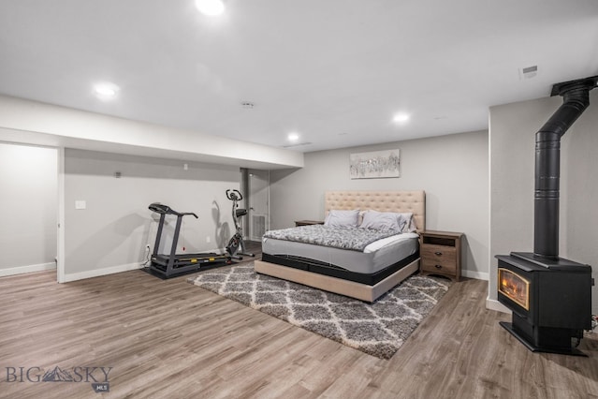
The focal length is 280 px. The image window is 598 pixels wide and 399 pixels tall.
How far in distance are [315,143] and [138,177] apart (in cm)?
345

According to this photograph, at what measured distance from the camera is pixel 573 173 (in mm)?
2799

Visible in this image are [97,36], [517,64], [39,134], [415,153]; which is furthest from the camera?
[415,153]

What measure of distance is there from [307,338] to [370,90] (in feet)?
8.36

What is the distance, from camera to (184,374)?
2078 millimetres

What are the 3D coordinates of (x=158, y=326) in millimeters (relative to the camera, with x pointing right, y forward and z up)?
(-1441, 2829, -1301)

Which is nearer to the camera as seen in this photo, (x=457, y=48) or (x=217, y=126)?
(x=457, y=48)

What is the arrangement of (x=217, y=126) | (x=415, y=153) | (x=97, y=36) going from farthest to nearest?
(x=415, y=153), (x=217, y=126), (x=97, y=36)

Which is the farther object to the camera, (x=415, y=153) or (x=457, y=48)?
(x=415, y=153)

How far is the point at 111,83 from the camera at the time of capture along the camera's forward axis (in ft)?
8.88

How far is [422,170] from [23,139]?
6.07 metres

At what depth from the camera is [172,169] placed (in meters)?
5.55

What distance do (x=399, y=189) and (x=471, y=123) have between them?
5.58ft

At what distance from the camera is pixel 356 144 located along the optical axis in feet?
19.0

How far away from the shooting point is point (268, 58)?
222 cm

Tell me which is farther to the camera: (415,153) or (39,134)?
(415,153)

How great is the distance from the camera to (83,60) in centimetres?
224

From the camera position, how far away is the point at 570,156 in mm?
2811

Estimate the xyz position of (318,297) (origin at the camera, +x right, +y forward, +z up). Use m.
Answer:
(0.25, 3.60, -1.28)

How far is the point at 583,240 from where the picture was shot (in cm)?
276

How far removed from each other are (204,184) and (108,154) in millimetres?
1850

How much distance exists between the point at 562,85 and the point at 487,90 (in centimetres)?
62

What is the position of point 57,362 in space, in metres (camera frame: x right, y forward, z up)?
(-1.94, 2.21, -1.31)
